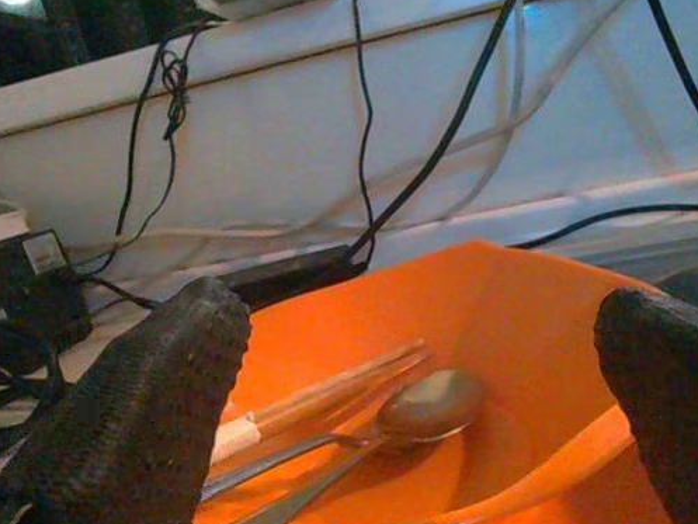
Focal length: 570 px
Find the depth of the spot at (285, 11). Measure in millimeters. 459 mm
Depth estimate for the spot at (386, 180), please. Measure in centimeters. 49.3 cm
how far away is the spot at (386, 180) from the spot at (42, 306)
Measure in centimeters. 32.3 cm
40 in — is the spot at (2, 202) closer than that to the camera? yes
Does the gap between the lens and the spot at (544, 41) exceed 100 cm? no
